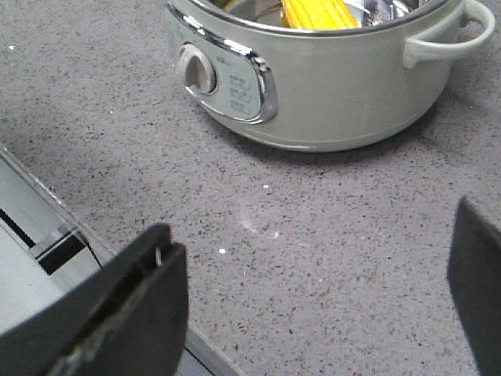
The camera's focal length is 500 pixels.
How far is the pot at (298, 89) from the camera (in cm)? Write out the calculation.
Actual span: about 23.7 cm
Edge pixels: (166, 18), (493, 18)
Apparent span = 493 - 166 = 327 px
Depth = focal length * actual span / apparent span = 500 * 23.7 / 327 = 36.2 cm
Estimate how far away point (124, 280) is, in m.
0.088
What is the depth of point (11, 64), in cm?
51.0
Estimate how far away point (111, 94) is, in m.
0.478
